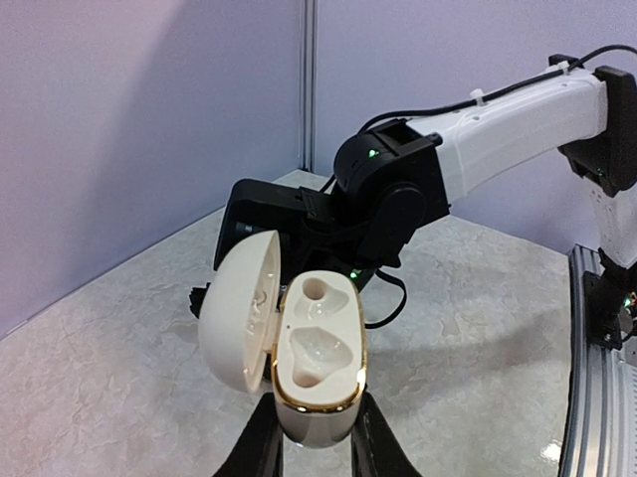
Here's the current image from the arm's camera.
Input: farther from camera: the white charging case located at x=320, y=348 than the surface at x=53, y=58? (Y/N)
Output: N
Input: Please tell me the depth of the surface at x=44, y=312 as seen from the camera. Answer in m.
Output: About 0.415 m
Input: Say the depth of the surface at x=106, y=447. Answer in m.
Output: About 0.263 m
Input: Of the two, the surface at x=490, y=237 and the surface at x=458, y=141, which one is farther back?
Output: The surface at x=490, y=237
